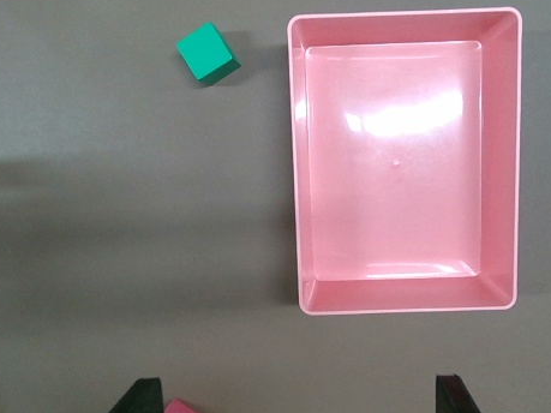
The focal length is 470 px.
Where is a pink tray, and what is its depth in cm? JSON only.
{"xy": [406, 97], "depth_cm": 57.8}
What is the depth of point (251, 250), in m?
0.611
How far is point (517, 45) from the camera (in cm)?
46.7
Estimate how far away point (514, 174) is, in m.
0.490
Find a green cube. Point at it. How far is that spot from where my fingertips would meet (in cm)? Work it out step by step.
Where the fingertips would meet: pixel (300, 383), depth ≈ 16.4 cm
Green cube: pixel (209, 57), depth ≈ 53.0 cm
Forward = object depth - fingertip depth = 53.0 - 16.4 = 36.6 cm
Right of the fingertips ≈ -12.8 cm
Down from the fingertips ≈ -24.0 cm
Straight-line distance = √(forward² + right² + down²) = √(36.6² + (-12.8)² + (-24.0)²) = 45.6 cm
